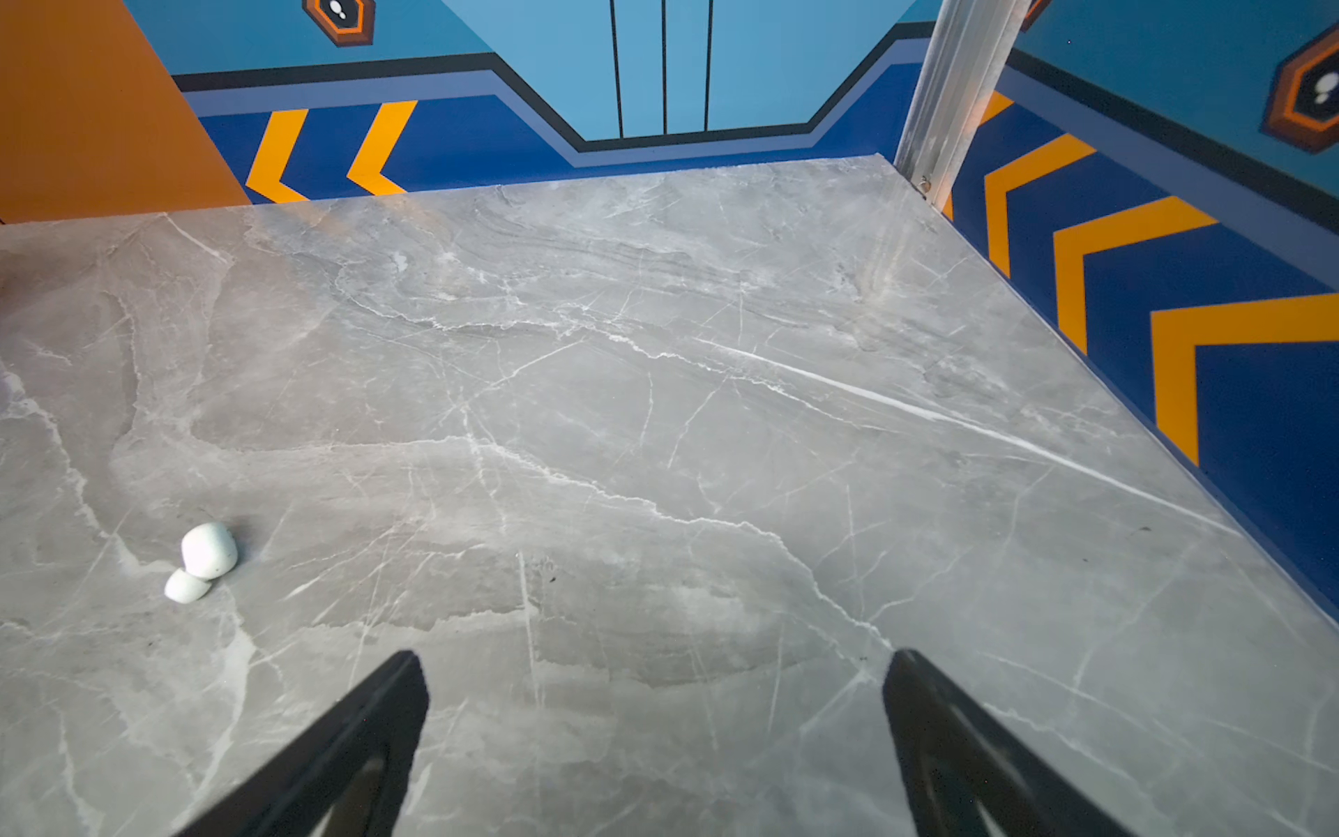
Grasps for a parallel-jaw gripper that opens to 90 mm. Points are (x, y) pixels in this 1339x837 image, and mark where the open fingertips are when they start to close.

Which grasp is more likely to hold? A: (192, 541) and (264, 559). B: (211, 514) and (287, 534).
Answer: A

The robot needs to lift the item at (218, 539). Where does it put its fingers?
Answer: [[173, 558], [255, 577]]

